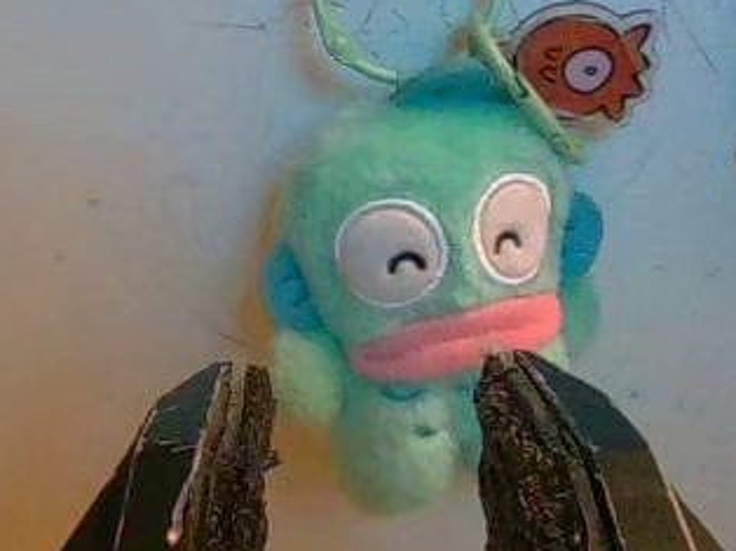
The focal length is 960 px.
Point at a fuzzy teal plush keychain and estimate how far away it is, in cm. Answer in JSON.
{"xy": [434, 247], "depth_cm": 18.5}
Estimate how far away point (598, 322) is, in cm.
21.5
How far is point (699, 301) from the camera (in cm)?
21.1
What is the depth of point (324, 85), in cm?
20.6
